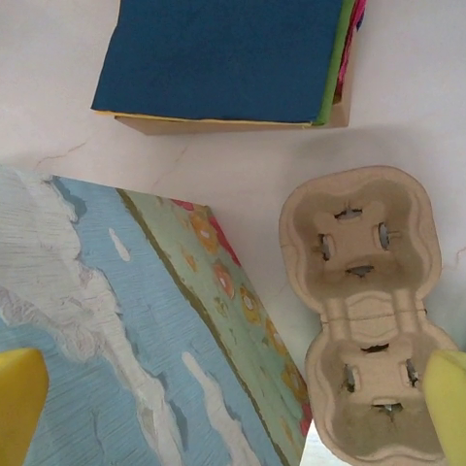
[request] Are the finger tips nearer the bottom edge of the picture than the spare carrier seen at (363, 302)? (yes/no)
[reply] Yes.
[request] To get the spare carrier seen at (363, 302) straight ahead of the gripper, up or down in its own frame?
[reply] Down.
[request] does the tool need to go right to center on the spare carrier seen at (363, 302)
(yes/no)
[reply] Yes.
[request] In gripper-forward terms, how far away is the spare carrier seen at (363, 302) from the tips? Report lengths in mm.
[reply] 153 mm.
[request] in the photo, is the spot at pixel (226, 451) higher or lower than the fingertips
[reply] Lower.
